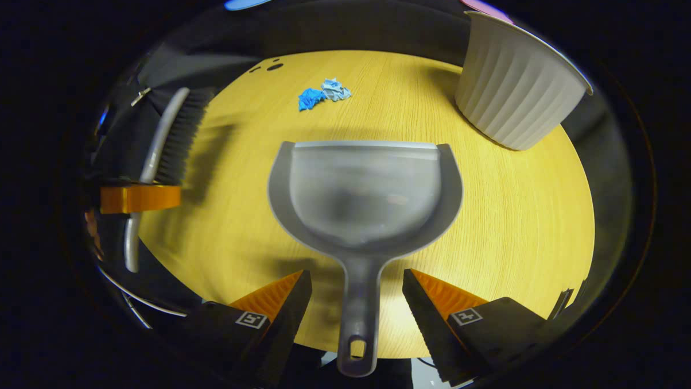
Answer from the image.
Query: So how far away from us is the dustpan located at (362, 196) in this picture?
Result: about 19.4 centimetres
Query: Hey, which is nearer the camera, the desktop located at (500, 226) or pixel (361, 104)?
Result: the desktop located at (500, 226)
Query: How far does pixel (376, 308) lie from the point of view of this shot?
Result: about 10.4 centimetres
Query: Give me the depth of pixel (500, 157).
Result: about 20.1 centimetres
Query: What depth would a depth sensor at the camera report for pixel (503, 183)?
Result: about 18.4 centimetres
